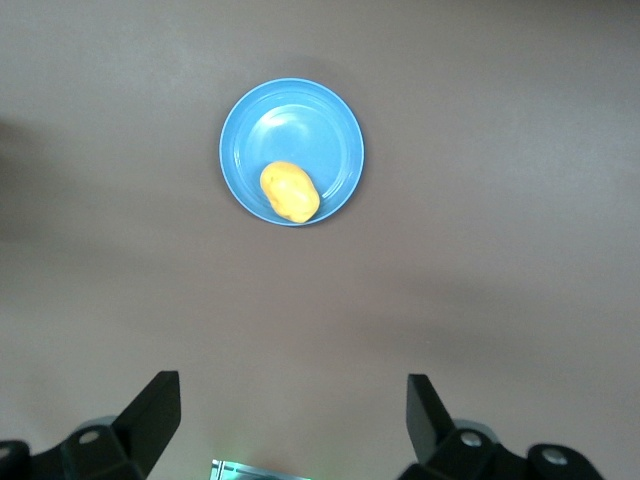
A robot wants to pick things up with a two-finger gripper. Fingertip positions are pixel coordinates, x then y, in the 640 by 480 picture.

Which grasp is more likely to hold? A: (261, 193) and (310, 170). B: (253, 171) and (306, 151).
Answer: A

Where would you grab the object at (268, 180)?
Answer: [[265, 205], [317, 176]]

